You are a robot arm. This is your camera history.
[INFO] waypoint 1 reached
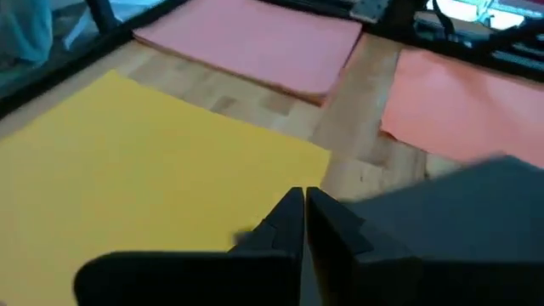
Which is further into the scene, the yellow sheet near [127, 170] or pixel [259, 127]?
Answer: Pixel [259, 127].
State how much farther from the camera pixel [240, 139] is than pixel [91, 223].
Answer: 8.1 centimeters.
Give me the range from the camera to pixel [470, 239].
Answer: 23.1 centimeters.
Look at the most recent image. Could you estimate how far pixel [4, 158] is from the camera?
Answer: 26.3 centimeters.
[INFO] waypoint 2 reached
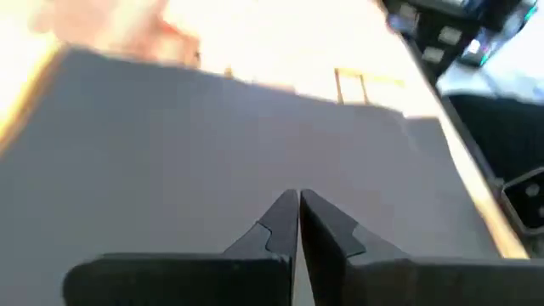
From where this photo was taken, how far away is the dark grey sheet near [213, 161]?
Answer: 19.5 centimeters.
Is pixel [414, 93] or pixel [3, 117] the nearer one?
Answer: Pixel [3, 117].
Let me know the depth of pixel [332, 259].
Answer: 6.6 centimeters.
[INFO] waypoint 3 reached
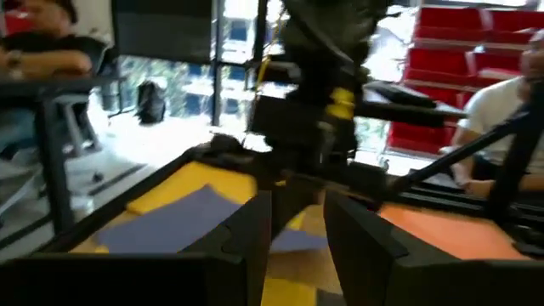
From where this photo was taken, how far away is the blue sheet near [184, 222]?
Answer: 46.9 centimeters.
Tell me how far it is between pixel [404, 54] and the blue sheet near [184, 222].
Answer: 250.9 centimeters.
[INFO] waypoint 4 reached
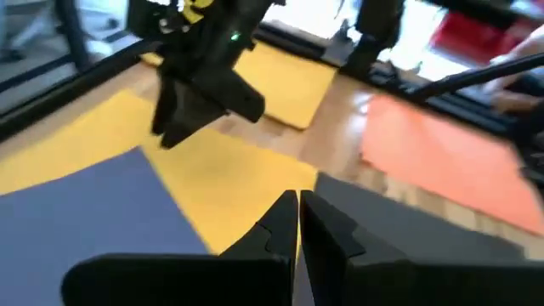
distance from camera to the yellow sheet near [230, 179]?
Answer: 33.7 centimeters.
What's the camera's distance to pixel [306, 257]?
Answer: 9.1 centimeters.
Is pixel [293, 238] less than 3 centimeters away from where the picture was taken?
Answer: Nope.
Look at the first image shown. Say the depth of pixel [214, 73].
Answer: 38.8 centimeters.
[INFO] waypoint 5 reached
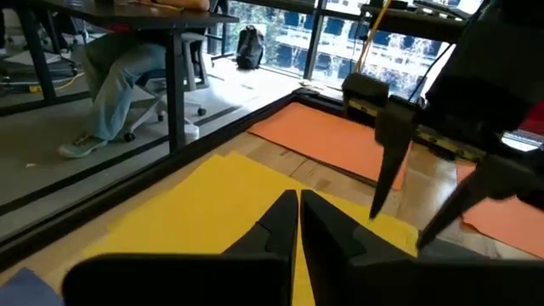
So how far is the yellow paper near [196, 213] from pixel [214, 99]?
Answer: 253.7 centimeters.
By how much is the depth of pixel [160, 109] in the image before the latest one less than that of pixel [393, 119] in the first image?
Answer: 5.7 centimeters.
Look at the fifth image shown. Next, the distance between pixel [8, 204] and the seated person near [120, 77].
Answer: 84.1 centimeters.
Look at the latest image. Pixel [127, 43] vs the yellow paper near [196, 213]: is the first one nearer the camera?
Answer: Nope.
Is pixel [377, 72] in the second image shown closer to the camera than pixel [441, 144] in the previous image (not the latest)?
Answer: Yep.
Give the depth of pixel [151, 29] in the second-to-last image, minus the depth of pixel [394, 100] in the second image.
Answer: -9.4 centimeters.
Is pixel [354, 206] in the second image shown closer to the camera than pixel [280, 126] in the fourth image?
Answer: Yep.
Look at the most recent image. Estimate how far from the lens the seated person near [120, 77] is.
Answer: 161.4 centimeters.
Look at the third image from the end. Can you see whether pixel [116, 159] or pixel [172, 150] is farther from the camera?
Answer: Pixel [172, 150].
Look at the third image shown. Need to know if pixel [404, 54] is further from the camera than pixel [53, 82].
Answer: Yep.
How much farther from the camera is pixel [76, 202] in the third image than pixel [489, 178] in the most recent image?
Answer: 120.8 centimeters.
